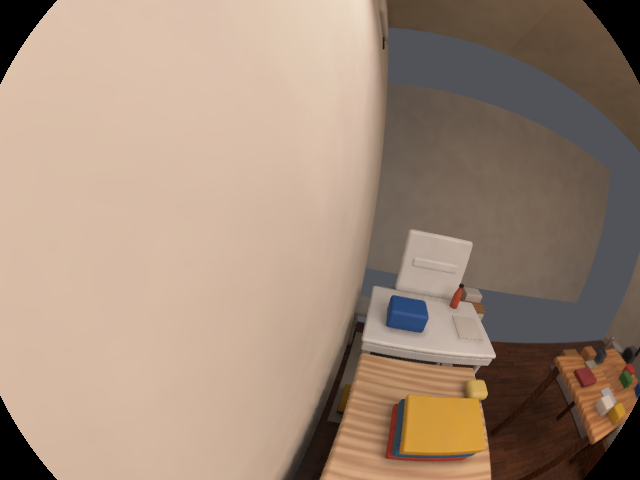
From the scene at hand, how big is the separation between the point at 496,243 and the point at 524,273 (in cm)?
94.9

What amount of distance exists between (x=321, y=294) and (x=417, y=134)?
3119 mm

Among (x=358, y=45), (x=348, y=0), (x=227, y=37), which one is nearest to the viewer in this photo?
(x=227, y=37)

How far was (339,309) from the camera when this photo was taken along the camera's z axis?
2.142 feet

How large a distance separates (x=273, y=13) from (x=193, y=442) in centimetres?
29.0

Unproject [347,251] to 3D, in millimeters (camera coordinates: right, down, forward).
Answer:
(73, 31, 567)

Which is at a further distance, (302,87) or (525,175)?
(525,175)

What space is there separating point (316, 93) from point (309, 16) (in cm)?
8.4

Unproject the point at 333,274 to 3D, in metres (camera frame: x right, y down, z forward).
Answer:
(0.027, 0.070, 0.432)

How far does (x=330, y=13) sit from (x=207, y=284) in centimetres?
30.6

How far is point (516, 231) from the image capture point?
8.024ft

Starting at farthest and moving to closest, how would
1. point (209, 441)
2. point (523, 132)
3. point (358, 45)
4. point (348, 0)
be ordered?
point (523, 132) → point (358, 45) → point (348, 0) → point (209, 441)

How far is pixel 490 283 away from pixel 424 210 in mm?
1811

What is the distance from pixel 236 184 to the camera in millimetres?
108

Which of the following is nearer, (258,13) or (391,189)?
(258,13)

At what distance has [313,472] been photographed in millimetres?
705

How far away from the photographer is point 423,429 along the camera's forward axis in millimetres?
387

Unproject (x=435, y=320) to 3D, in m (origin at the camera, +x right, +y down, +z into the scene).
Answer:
(0.700, 0.488, 1.107)

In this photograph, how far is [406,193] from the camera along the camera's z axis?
2.932 meters

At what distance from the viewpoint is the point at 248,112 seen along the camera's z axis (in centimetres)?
10.0

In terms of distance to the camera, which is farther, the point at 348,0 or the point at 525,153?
the point at 525,153

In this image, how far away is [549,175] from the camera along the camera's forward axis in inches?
76.78

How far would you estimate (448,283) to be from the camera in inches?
51.19
